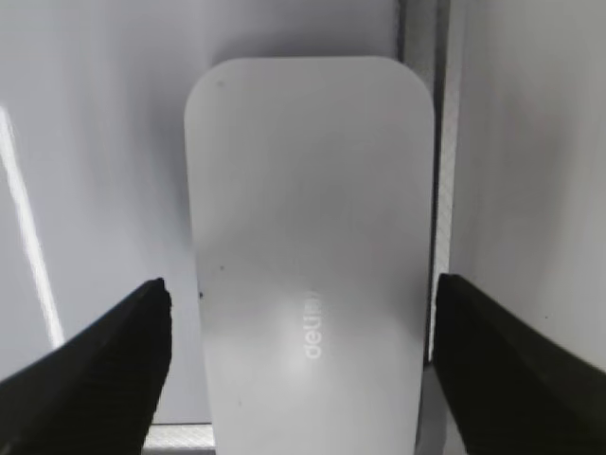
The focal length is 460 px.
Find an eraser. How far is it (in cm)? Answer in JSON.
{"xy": [311, 246], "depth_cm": 12.2}
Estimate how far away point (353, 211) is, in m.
0.12
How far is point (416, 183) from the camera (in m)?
0.12
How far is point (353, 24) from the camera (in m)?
0.14
